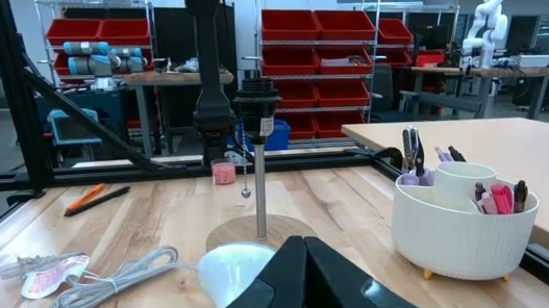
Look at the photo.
(1) Figure out whether the cream cup at x=463, y=223 lies left or right of the hand.
Solution: right
